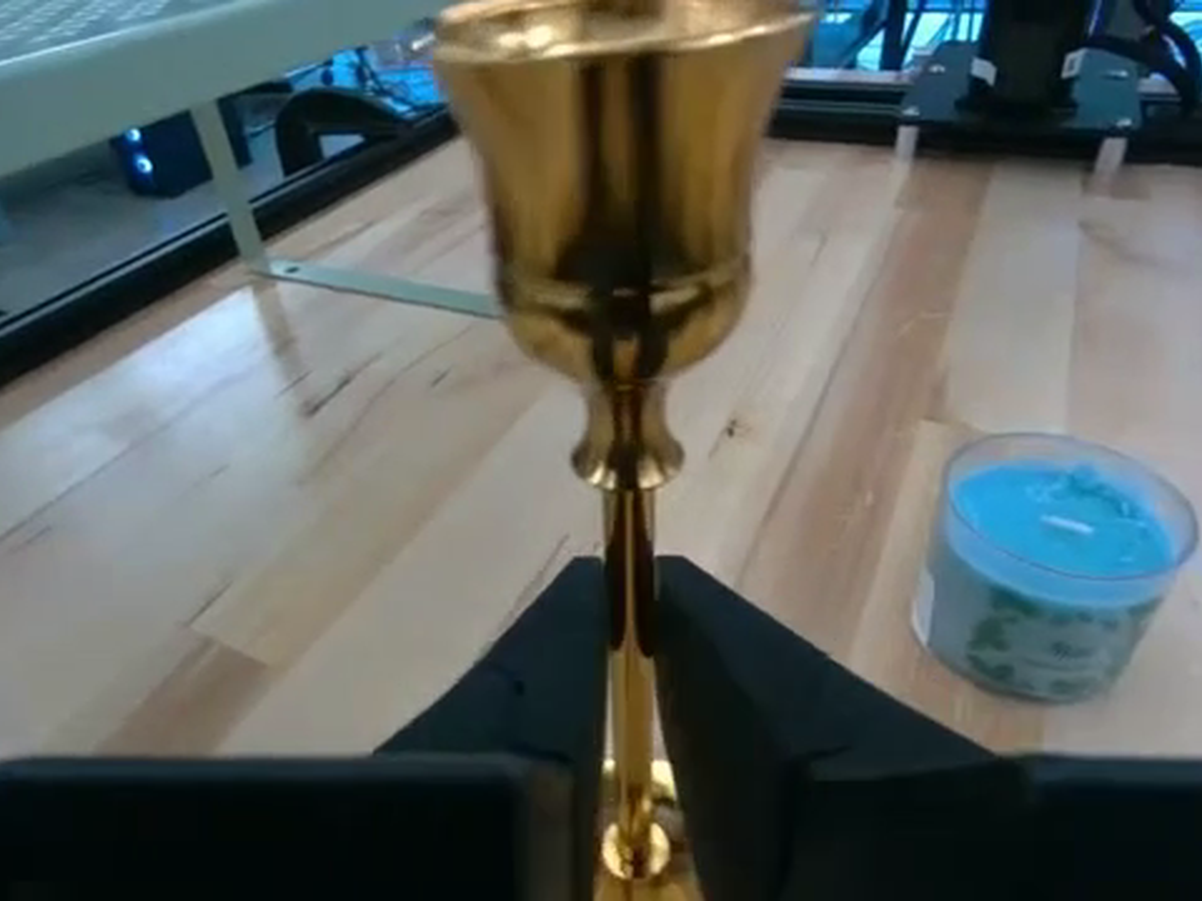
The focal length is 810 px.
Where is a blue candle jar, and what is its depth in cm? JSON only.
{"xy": [1068, 529], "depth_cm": 18.0}
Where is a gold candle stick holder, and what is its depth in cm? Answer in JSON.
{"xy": [612, 91], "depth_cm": 5.8}
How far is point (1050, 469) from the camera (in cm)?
19.4
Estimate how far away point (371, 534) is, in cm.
25.6
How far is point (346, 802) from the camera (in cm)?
3.5
